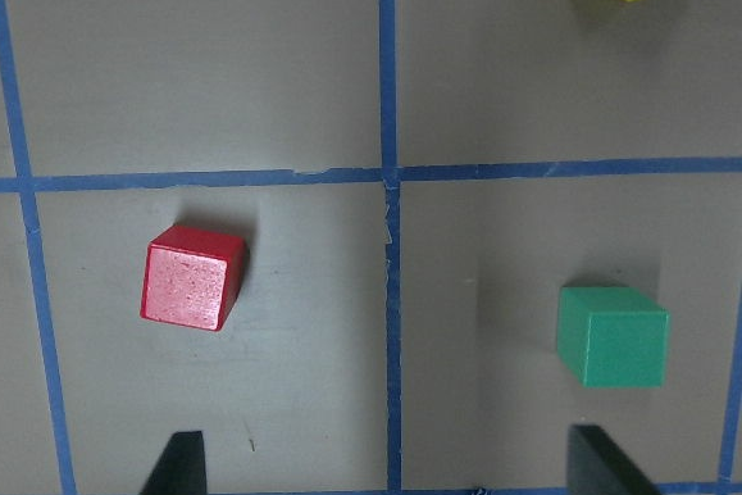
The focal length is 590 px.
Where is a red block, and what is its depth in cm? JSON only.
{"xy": [194, 271], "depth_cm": 34.9}
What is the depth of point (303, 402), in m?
0.423
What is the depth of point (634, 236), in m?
0.393
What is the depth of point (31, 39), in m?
0.369
